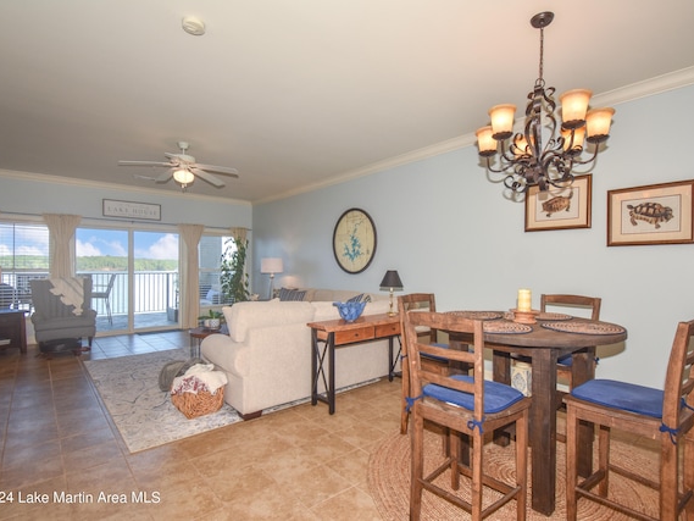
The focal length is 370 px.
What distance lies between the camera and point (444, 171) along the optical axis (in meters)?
4.30

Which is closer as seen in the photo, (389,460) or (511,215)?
(389,460)

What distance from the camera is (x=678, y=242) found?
8.70 feet

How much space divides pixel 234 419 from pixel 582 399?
2533 mm

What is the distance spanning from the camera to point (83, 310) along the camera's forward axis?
218 inches

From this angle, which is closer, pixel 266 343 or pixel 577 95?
pixel 577 95

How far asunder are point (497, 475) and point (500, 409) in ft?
2.85

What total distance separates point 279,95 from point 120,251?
526 cm

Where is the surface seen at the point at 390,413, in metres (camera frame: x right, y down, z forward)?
(0.38, 1.32, 3.19)

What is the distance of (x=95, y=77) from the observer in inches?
113

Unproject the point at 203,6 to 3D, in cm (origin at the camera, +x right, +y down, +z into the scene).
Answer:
(-79, -141, 208)

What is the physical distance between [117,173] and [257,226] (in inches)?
112

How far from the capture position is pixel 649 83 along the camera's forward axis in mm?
2763

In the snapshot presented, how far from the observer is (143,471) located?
233 centimetres

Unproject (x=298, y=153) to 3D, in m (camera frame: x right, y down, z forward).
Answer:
(-0.61, -1.36, 4.74)

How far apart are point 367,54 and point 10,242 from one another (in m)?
6.39

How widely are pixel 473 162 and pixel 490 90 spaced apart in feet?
3.48

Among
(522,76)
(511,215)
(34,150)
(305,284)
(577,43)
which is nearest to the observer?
(577,43)

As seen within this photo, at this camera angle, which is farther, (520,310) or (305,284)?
(305,284)

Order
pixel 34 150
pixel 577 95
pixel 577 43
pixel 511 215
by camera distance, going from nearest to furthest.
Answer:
pixel 577 95
pixel 577 43
pixel 511 215
pixel 34 150

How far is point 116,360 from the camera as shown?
4974 mm

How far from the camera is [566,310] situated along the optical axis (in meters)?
3.29

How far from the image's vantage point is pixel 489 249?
385cm
